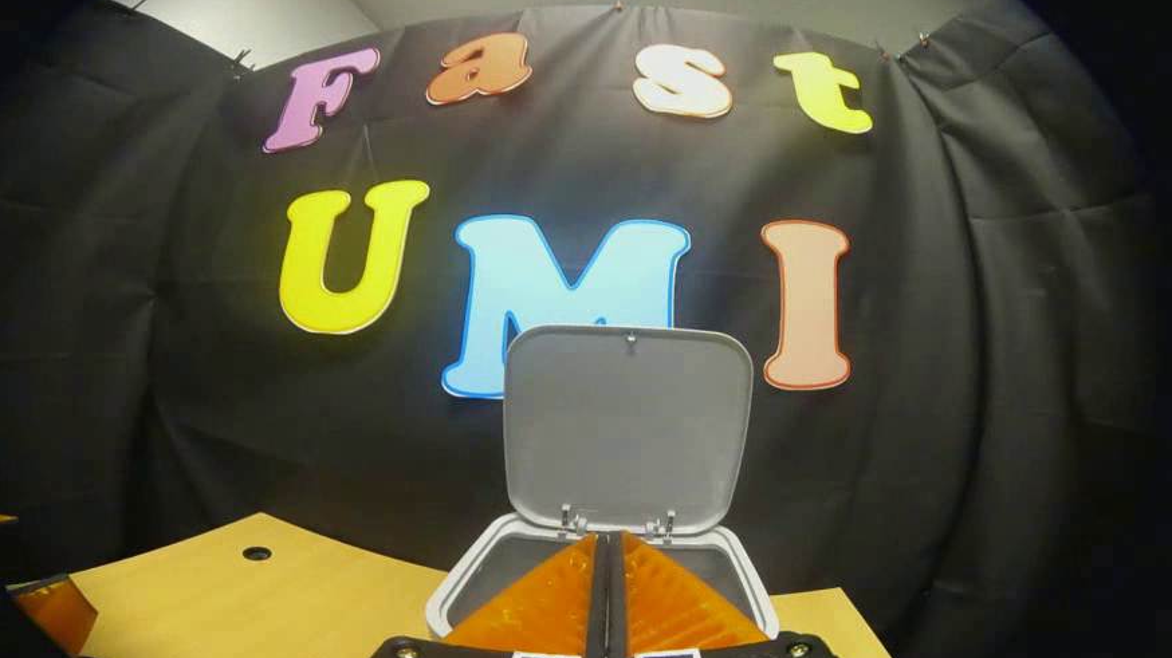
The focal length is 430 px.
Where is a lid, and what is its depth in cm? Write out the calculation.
Pixel: (628, 397)
Endpoints: (504, 424), (744, 435)
Apparent size = √((744 − 504)² + (435 − 424)²) = 240 px
True size ≈ 19.4 cm
Depth = focal length × true size / apparent size = 430 × 19.4 / 240 = 34.8 cm
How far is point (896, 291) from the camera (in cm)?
61.9
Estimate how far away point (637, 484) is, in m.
0.336
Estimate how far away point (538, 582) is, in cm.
11.1
